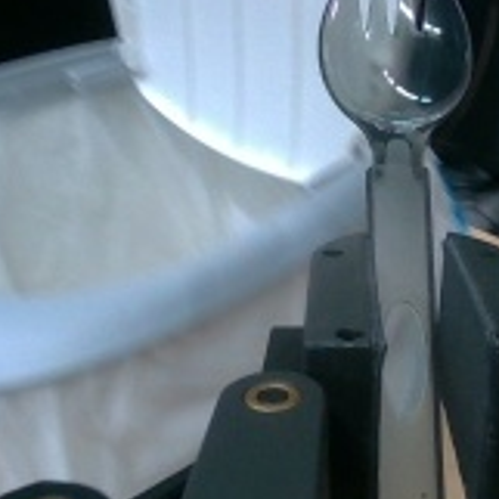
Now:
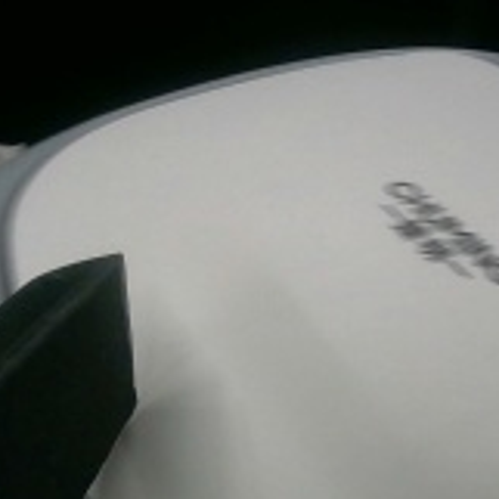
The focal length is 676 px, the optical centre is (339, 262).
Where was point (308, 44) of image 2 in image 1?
hidden
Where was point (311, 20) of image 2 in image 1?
hidden
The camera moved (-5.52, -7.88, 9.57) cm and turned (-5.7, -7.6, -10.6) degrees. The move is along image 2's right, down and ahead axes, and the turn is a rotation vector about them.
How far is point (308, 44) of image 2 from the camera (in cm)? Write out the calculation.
Same point in image 1: hidden, so can't triangulate
Depth ≈ 145.7 cm
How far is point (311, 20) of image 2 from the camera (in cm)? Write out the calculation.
Same point in image 1: hidden, so can't triangulate
Depth ≈ 142.2 cm
